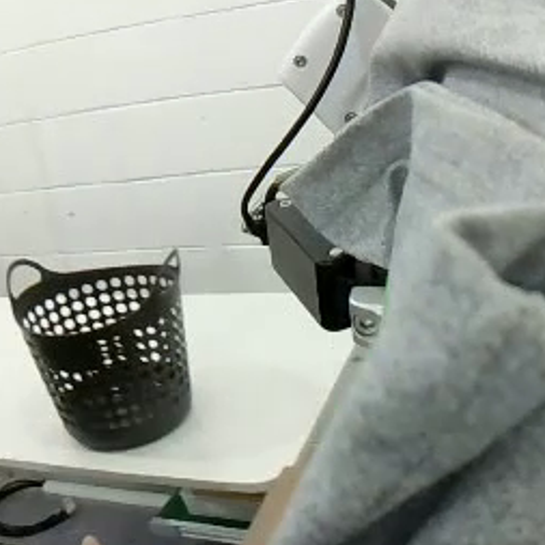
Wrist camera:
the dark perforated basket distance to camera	975 millimeters.
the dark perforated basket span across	200 millimeters.
